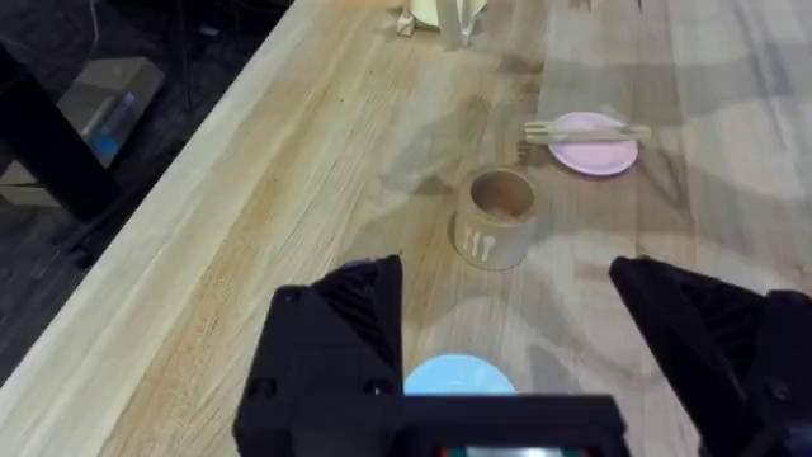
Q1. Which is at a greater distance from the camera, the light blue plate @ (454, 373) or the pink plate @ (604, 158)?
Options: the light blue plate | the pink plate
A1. the pink plate

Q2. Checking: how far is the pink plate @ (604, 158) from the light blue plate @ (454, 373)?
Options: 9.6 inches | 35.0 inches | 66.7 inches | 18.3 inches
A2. 9.6 inches

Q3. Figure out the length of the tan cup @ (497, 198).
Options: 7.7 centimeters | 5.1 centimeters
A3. 7.7 centimeters

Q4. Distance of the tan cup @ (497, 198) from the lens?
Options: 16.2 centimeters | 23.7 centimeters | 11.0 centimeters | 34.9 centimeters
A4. 34.9 centimeters

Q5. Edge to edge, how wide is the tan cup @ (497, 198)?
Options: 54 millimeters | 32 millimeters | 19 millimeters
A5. 54 millimeters

